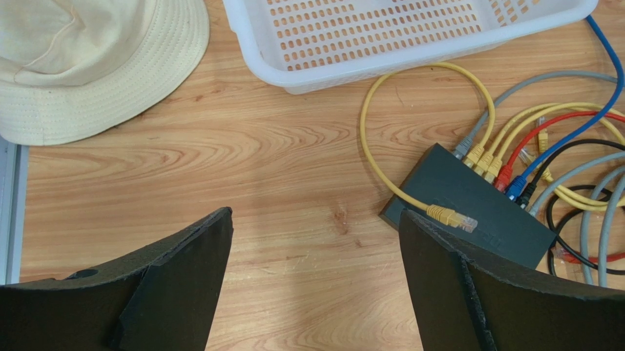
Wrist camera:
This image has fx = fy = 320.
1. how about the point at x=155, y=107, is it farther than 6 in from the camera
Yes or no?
Yes.
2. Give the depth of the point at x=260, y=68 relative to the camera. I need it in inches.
10.8 in.
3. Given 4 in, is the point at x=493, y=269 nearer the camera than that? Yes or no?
Yes.
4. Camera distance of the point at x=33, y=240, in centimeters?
31.7 cm.
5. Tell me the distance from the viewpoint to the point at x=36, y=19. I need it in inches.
11.0 in.
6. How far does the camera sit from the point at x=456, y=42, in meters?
0.297 m.
